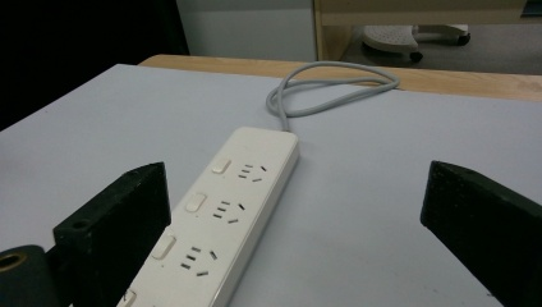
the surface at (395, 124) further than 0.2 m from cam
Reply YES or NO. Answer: YES
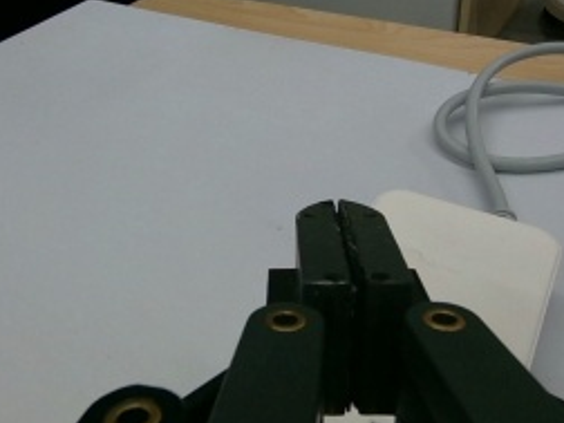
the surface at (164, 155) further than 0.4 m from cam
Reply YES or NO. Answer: NO
